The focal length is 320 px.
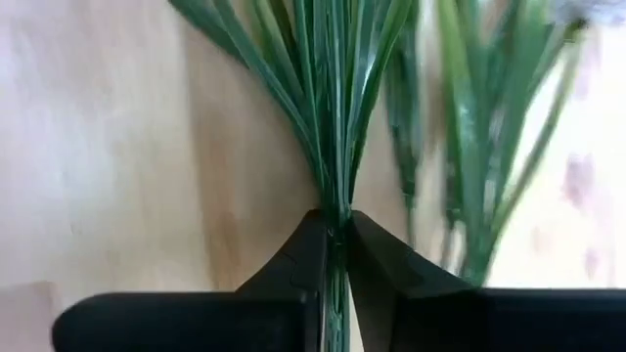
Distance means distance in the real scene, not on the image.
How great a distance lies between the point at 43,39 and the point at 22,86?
0.58 inches

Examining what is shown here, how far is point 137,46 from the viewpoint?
3.76 inches

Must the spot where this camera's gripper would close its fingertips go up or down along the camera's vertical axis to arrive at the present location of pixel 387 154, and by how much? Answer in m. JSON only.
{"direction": "up", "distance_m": 0.025}

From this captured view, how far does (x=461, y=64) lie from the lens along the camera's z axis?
0.121 m

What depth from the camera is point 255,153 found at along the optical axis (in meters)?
0.106

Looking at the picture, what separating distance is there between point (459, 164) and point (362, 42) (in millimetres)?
59

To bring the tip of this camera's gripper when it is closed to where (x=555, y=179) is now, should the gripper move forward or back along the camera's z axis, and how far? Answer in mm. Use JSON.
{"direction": "forward", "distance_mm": 34}

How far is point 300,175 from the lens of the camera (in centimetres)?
11.1

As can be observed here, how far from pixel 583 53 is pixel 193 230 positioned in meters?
0.182

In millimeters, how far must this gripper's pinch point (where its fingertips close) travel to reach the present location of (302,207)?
15

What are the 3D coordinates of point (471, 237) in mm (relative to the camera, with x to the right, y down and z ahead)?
(64, 26, 125)

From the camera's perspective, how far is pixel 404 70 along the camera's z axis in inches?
4.60

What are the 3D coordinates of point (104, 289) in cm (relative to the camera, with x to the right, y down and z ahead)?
(-6.3, 3.6, 9.5)

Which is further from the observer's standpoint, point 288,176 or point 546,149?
point 546,149

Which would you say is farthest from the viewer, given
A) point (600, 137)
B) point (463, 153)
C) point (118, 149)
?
point (600, 137)

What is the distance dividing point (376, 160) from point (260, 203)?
0.044 metres

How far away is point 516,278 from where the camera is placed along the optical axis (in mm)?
139

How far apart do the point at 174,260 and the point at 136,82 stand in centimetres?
5.6

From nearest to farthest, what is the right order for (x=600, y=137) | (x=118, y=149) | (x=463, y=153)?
(x=118, y=149) < (x=463, y=153) < (x=600, y=137)

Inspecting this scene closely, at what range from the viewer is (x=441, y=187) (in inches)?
4.86

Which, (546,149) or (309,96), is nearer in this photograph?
(309,96)

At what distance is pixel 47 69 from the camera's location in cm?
9.0

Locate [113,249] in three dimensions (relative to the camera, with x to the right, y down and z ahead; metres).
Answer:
(-0.060, 0.024, 0.096)

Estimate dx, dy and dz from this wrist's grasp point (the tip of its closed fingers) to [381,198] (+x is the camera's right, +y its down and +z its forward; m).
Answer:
(0.016, -0.009, 0.009)

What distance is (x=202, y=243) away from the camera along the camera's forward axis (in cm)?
10.3

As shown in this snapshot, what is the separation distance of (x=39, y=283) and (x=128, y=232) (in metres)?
0.027

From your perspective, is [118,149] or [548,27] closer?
[118,149]
